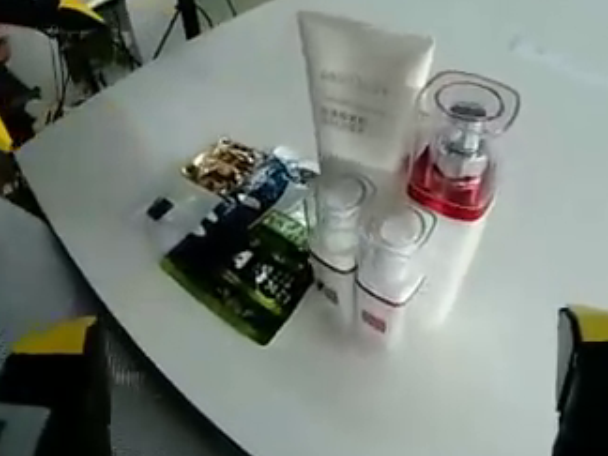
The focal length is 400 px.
Estimate how far from the lens the surface at [261, 325] is. Roughly 260 millimeters.
Could you estimate how far the surface at [423, 411] is from the camera? Roughly 213 millimeters.
What is the distance between the camera and the surface at [72, 154]? Roughly 403 millimeters.
Which one is closer to the lens, the surface at [231, 207] or the surface at [389, 85], in this image? The surface at [389, 85].
How far from the surface at [261, 325] is the surface at [423, 411]? Roughly 117 millimeters.
At what distance from the camera does the surface at [419, 455] appear? Roughly 196 millimeters.
how far away is the surface at [273, 455] from the camera in this shot Roughly 206 millimeters.
Measure the straight-line distance from the surface at [231, 207] to the surface at [273, 455]. Roughly 200 millimeters.
